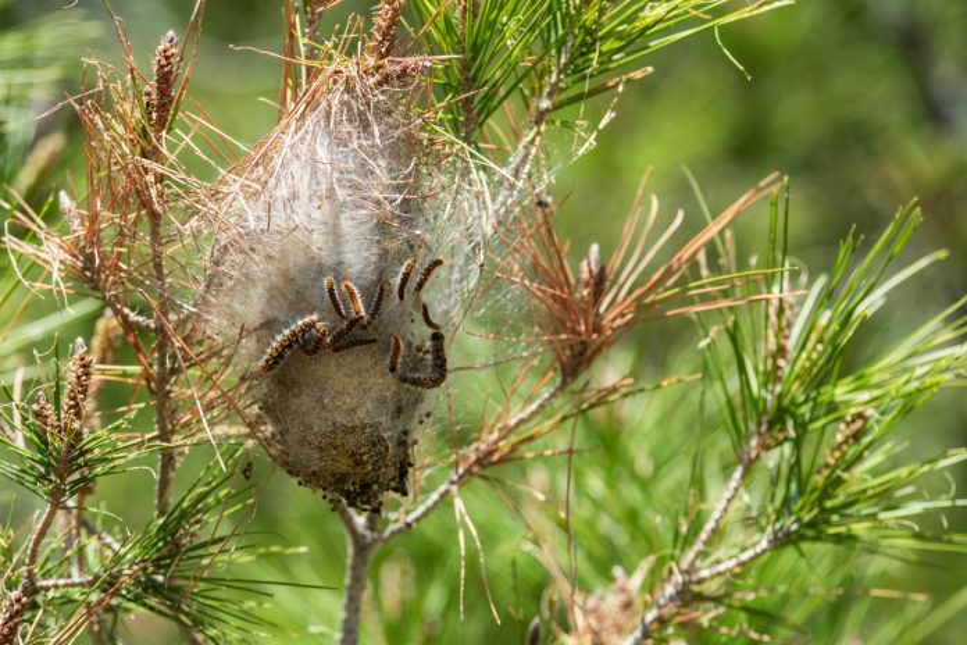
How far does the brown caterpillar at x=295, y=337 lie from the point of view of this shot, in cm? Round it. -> The camera is 75 cm from the brown caterpillar at x=295, y=337.
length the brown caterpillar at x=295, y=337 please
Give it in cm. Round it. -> Roughly 3 cm at its longest.
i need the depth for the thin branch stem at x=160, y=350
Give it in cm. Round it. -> Maybe 79 cm.
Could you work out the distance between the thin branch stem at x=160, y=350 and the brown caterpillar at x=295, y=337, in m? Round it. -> Estimated: 0.07 m.
